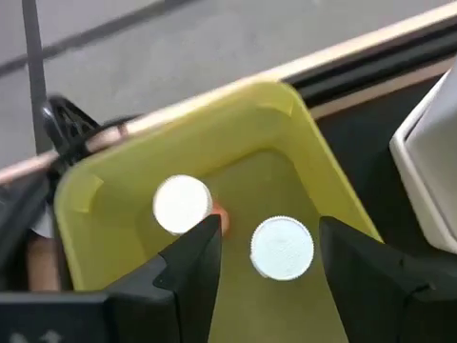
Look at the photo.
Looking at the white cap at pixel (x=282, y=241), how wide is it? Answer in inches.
Probably around 1.1 inches.
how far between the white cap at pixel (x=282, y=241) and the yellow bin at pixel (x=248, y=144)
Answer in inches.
approx 3.5 inches
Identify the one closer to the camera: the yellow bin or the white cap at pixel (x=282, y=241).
The white cap is nearer the lens.
